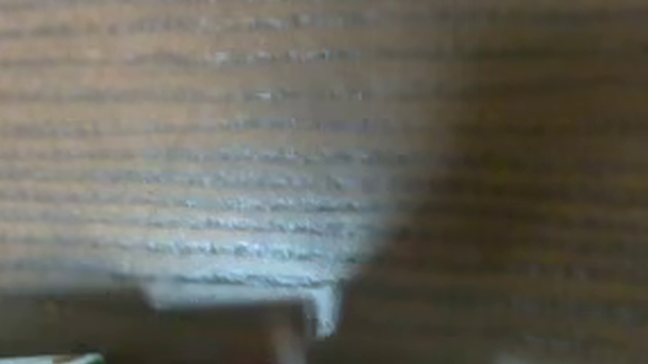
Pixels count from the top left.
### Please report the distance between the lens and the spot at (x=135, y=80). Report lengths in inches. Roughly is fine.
5

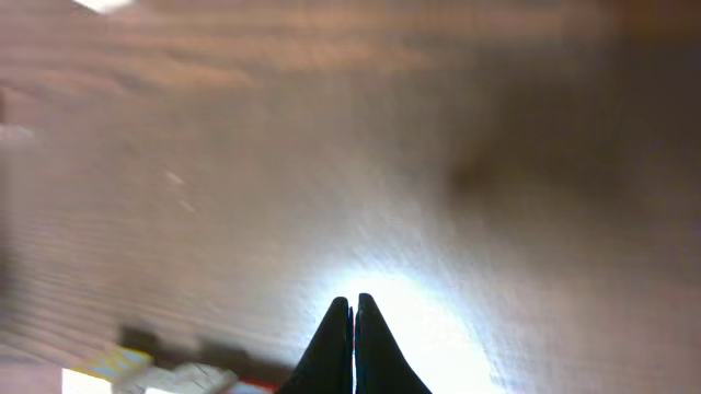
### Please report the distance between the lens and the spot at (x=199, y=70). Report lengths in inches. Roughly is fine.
8

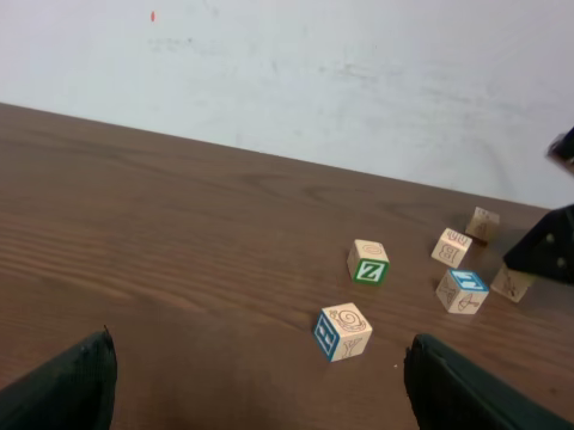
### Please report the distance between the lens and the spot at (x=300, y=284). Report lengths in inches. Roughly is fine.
14

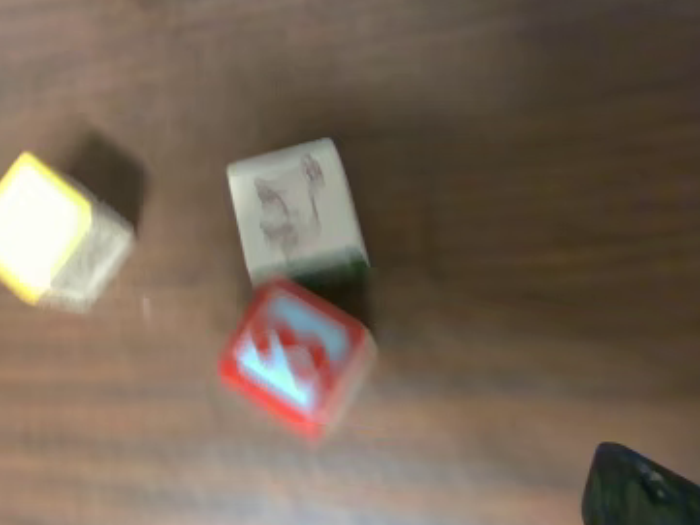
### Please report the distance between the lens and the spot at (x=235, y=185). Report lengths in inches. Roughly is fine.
7

